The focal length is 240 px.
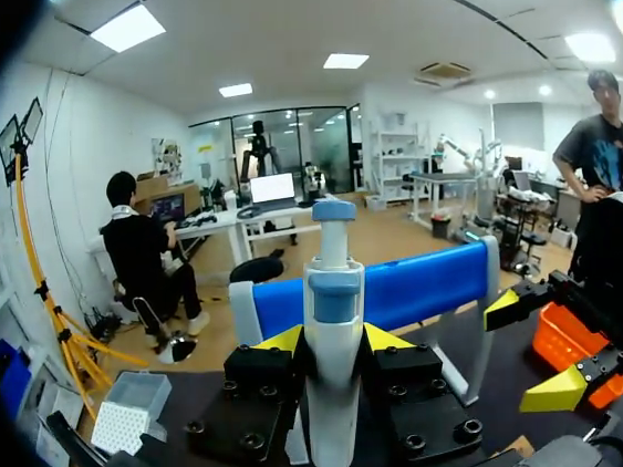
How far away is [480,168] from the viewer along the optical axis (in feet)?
7.60

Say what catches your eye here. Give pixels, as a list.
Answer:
- white tip box [121, 425]

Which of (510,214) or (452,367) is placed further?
(510,214)

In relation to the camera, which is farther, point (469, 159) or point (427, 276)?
point (469, 159)

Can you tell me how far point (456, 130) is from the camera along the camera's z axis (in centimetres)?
426.2

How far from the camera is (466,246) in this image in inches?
8.82

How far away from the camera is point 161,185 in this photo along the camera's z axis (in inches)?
117.31

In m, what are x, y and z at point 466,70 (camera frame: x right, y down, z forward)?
(2.446, -2.723, 2.510)

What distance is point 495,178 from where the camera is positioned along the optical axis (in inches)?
85.47

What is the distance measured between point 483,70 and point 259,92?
426.6cm

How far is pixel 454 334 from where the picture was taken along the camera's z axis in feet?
1.33

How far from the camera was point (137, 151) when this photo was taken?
268.3 cm

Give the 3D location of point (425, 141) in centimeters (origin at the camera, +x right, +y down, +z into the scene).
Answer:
(237.5, -198.6, 429.1)

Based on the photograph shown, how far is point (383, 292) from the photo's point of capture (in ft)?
0.68

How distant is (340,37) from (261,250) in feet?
9.60

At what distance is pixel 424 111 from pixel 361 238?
3.37m

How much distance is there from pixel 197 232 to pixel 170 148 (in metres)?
3.49
